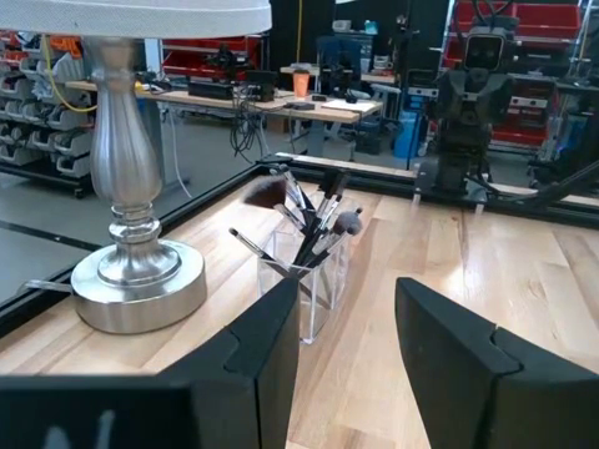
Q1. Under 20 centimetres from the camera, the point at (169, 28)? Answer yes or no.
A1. no

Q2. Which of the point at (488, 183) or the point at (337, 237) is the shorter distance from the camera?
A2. Between the point at (488, 183) and the point at (337, 237), the lens is nearest to the point at (337, 237).

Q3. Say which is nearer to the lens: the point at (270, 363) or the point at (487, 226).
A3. Looking at the point at (270, 363) and the point at (487, 226), what sits nearer the lens is the point at (270, 363).

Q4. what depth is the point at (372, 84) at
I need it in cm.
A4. Looking through the camera, the point at (372, 84) is about 347 centimetres away.

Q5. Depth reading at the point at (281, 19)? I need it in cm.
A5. The camera sees the point at (281, 19) at a depth of 404 centimetres.

